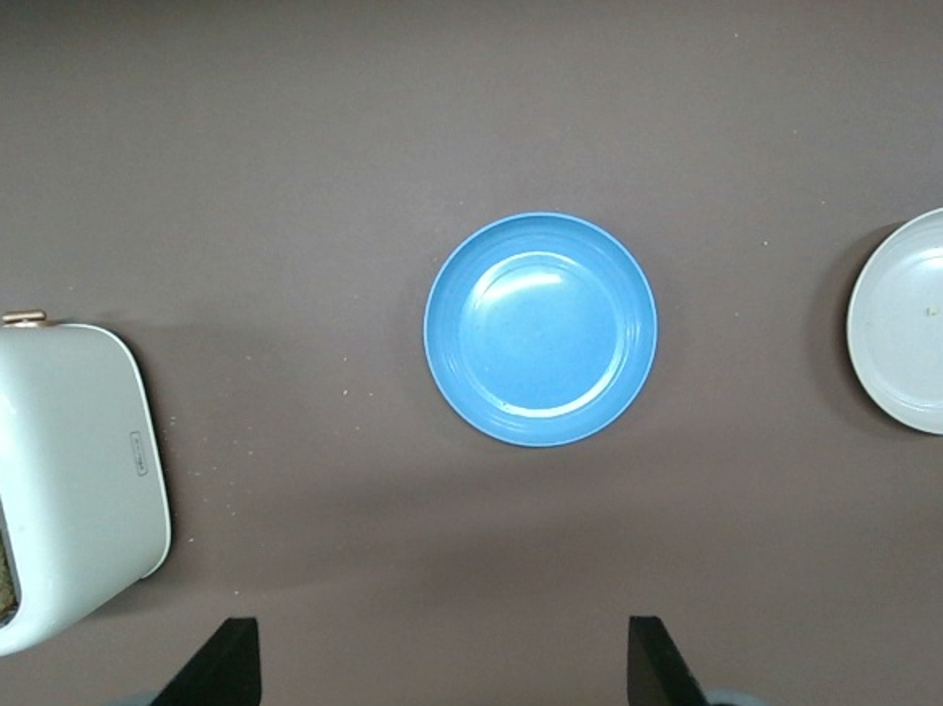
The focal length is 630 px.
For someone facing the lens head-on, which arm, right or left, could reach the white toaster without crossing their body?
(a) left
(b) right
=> b
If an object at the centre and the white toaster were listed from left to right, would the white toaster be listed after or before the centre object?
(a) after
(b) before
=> b
